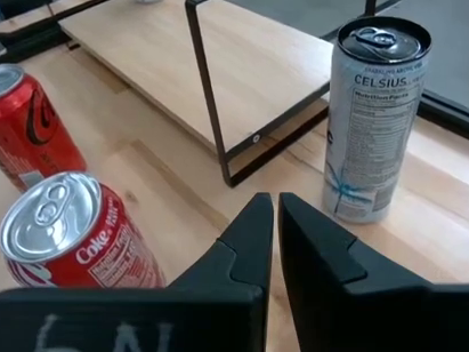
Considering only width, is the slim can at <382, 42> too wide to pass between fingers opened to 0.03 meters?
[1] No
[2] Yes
[2] Yes
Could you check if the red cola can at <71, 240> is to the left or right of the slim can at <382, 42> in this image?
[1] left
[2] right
[1] left
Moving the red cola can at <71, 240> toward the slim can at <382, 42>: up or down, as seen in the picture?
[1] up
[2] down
[1] up
